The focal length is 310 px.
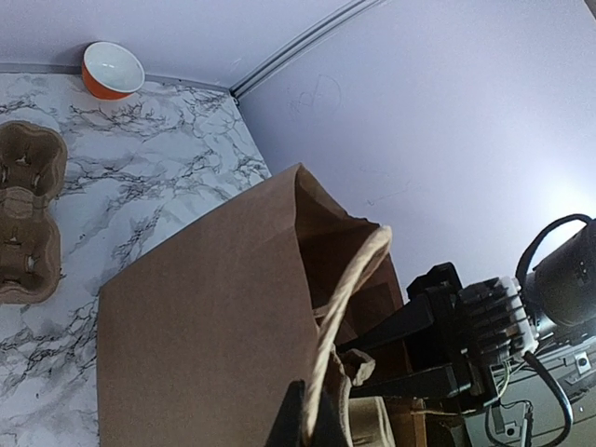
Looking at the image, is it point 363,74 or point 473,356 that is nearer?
point 473,356

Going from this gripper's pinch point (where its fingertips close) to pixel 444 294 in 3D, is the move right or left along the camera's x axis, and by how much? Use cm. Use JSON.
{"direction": "right", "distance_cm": 9.0}

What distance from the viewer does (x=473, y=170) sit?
641mm

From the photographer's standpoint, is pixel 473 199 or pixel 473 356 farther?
pixel 473 199

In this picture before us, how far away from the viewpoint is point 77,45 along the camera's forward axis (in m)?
0.36

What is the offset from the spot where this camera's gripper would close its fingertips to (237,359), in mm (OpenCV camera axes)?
(-35, 13, 56)

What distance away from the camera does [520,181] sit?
59.8cm

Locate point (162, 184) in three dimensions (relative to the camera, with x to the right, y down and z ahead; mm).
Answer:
(-232, -74, 479)

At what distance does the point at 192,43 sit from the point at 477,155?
665 mm

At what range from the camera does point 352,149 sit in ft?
2.46

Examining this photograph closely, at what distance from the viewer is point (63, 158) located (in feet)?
0.97

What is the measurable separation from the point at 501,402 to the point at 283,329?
933mm

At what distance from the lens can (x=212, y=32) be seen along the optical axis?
53.8 centimetres

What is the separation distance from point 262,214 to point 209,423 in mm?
123

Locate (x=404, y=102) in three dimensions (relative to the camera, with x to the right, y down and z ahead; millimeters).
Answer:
(237, -297, 673)

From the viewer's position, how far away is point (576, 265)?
14.0 centimetres

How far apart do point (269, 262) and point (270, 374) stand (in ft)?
0.18

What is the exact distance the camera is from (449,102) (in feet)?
2.06

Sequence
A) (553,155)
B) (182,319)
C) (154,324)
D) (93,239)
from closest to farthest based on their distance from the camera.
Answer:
(182,319)
(154,324)
(93,239)
(553,155)

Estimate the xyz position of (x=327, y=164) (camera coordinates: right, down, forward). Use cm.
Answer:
(6.0, -16.6, 78.7)

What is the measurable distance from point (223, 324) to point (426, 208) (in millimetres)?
647

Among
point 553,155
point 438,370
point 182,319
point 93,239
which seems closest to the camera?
point 438,370

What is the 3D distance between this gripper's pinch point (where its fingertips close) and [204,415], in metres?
0.10

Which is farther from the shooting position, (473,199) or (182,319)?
(473,199)

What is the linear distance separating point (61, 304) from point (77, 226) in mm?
104

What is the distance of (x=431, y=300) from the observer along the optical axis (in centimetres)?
18.5

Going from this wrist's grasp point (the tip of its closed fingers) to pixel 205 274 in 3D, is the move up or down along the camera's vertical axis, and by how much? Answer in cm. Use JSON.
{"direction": "up", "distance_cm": 2.5}
